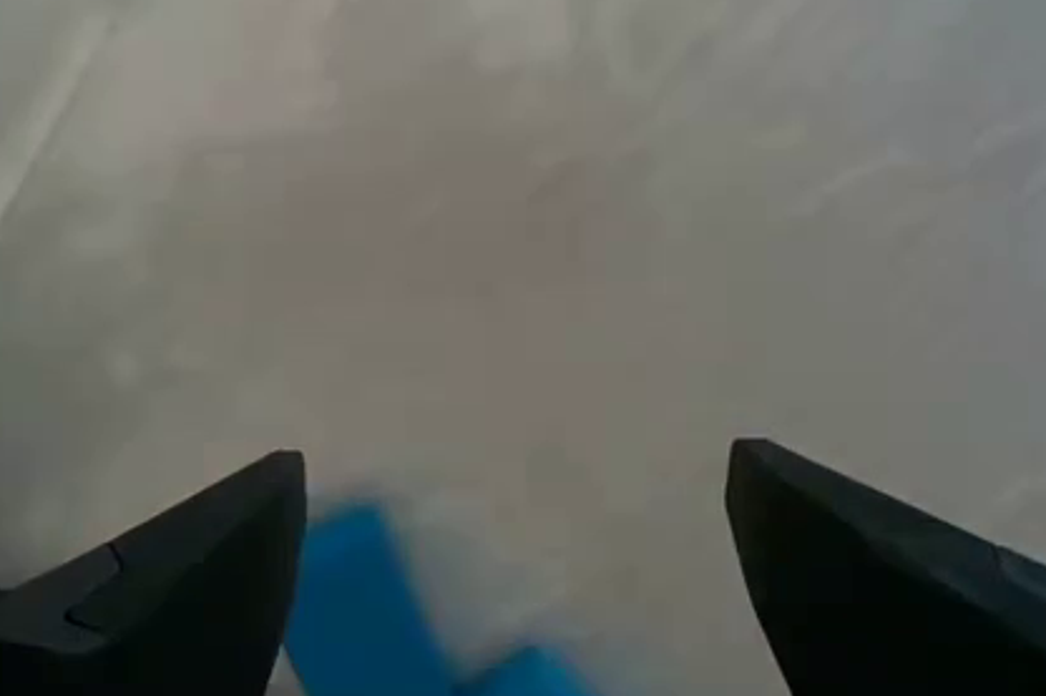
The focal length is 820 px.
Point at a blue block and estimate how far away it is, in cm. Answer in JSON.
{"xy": [363, 649], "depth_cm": 18.0}
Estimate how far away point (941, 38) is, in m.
0.155
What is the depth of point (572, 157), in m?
0.161
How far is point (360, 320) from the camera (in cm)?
17.1
